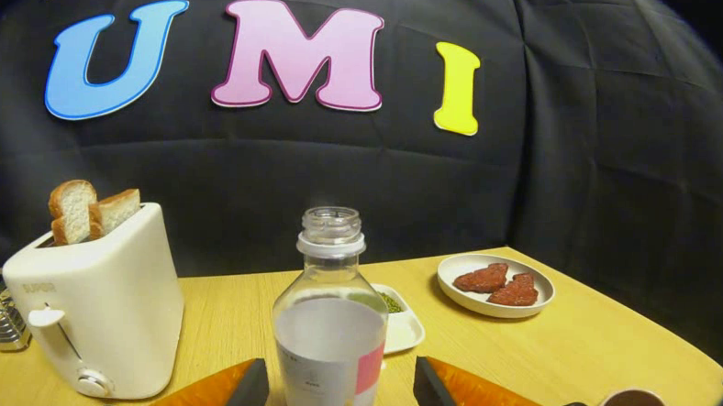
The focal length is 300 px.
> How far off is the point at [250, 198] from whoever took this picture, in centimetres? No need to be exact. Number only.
52
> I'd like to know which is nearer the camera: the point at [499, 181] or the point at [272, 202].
point at [272, 202]
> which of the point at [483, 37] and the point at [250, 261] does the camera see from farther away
point at [483, 37]
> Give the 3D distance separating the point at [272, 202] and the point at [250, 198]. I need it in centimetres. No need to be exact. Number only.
4
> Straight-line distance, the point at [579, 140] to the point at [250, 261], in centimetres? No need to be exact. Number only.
102
